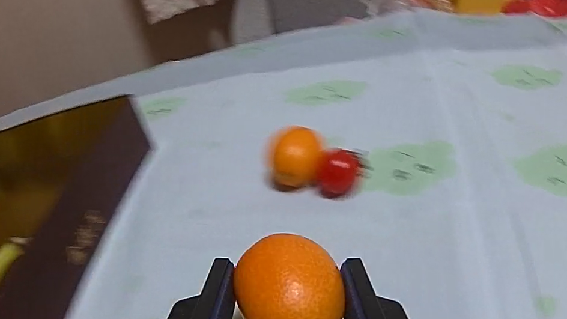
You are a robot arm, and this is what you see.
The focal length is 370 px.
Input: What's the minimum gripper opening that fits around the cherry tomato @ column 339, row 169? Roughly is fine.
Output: 23 mm.
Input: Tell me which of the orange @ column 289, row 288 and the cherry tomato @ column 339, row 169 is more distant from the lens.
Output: The cherry tomato.
